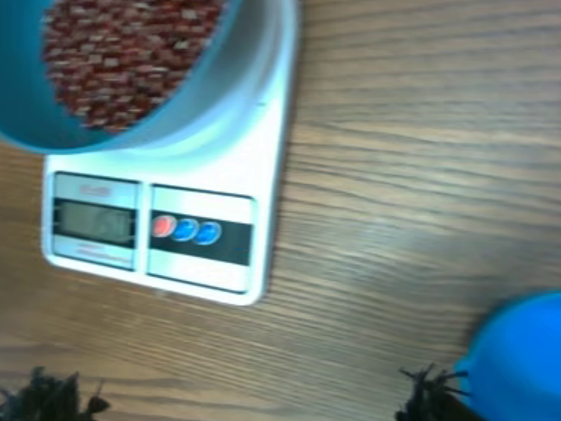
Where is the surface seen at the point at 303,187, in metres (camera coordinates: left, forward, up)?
(-0.013, 0.286, 0.013)

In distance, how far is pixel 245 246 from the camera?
0.898ft

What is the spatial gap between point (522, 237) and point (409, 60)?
0.11 metres

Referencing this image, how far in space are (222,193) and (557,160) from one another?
0.17 metres

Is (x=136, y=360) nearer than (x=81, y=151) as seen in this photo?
No

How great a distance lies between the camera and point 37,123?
0.25 meters

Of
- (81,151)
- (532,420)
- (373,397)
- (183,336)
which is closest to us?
(81,151)

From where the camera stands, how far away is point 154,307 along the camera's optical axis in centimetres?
30.9

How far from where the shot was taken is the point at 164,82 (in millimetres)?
249

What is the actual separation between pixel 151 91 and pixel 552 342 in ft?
0.77

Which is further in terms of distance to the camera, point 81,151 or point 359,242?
point 359,242

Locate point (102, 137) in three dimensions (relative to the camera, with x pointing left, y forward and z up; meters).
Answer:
(0.097, 0.264, 0.040)

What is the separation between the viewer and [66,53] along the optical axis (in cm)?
27.1

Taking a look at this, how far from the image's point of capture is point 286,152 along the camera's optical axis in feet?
0.95

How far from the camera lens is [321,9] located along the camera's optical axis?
0.29 m

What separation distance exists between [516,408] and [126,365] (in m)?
0.23

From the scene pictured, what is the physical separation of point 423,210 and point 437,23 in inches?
3.92

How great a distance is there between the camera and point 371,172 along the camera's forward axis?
276 mm

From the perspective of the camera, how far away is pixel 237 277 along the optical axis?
0.908ft

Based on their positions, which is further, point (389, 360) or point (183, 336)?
point (183, 336)

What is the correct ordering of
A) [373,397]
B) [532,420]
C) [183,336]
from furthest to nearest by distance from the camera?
[183,336] > [373,397] > [532,420]

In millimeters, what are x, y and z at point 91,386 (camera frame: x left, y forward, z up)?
(127, 319, -119)

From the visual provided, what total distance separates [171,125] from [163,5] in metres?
0.07
